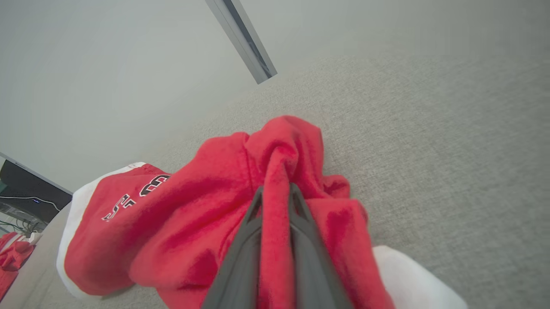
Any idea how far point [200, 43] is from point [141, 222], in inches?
Approx. 23.2 in
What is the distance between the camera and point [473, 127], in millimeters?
Approx. 116 mm
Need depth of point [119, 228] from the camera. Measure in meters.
Approx. 0.126 m
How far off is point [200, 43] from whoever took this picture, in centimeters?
Approx. 56.3 cm
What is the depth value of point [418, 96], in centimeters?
Approx. 15.0 cm
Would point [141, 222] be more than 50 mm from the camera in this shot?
Yes
